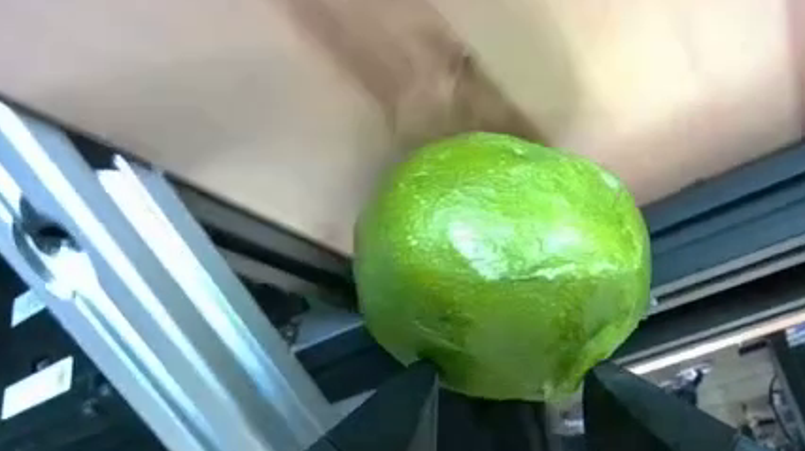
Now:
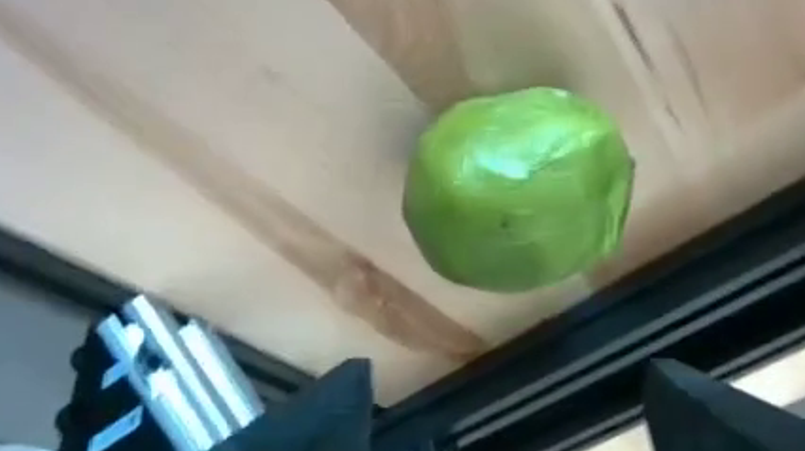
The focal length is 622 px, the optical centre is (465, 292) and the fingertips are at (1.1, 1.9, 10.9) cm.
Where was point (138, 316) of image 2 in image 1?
[8, 146]
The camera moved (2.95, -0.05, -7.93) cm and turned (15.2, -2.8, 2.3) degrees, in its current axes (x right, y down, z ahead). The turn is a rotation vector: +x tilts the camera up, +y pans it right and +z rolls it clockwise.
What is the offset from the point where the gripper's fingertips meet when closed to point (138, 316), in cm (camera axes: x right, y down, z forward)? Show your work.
Same point in image 1: (8, 146)
Lens distortion: small
Without the rotation = (8, 146) rotated by (-15.2, 2.8, -2.3) degrees = (60, 332)
Parallax in x = 60 - 138 = -78 px
Pixels from centre = 60 - 465 = -405 px
Depth = (focal length * move right - pixels from centre * move ahead) / parallax = (622 * 2.95 - (-405) * (-7.93)) / (-78) = (1834.9 - 3211.65) / (-78) = -1376.75 / (-78) = 17.7 cm
Right of the camera = (x - centre x) * depth / focal length = (138 - 465) * 17.7 / 622 = -9.3 cm
Down from the camera = (y - centre y) * depth / focal length = (316 - 292) * 17.7 / 622 = 0.7 cm
From the fingertips = (right, down, depth) - fingertips = (-9.3, 0.7, 17.7) - (1.1, 1.9, 10.9) = (-10.4, -1.2, 6.8) cm
Is that point where the fingertips would close? no
